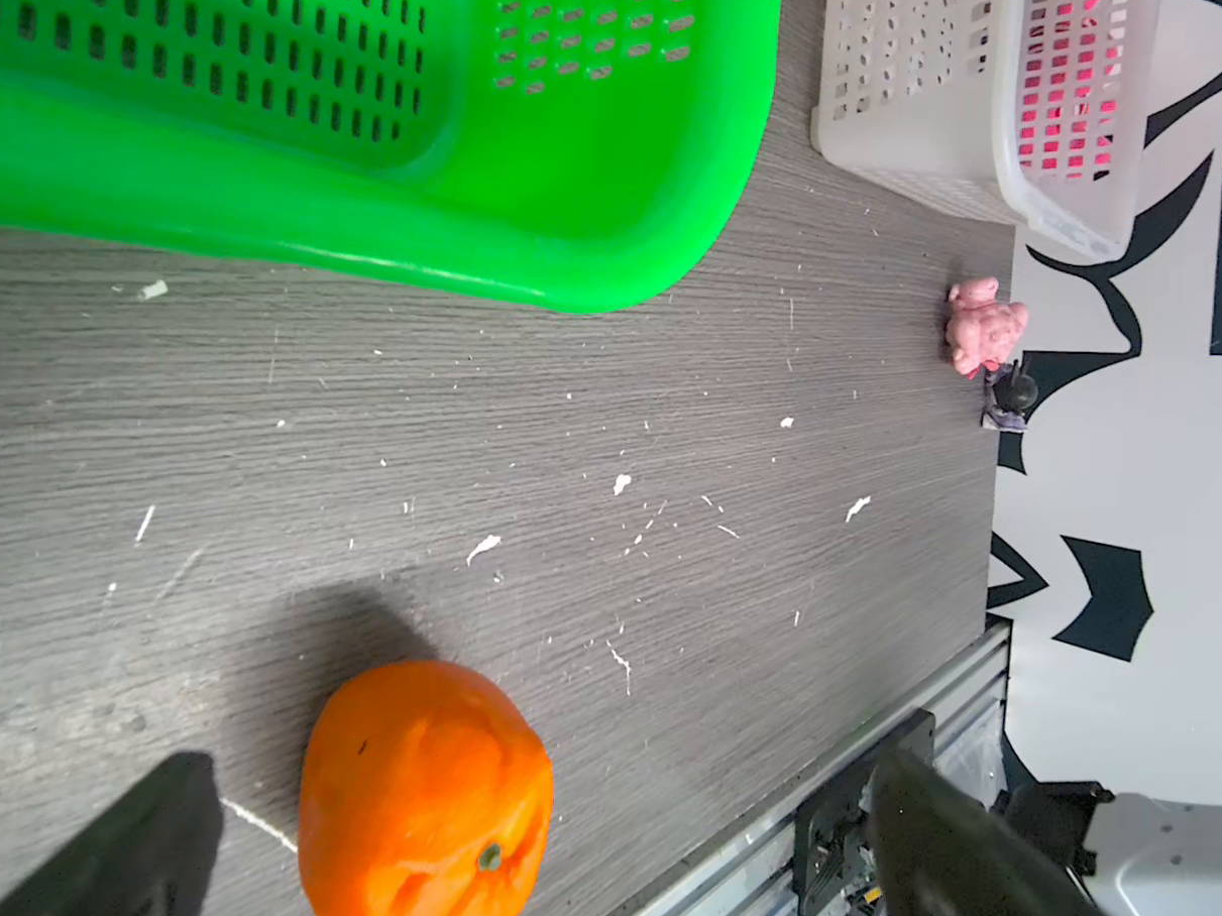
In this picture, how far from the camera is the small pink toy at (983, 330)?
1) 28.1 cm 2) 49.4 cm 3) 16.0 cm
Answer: 2
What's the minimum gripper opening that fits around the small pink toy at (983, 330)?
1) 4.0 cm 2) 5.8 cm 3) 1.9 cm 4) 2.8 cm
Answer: 2
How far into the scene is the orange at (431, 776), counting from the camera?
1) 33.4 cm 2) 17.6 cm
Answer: 2
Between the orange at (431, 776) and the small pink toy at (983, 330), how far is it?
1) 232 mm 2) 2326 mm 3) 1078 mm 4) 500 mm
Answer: 4
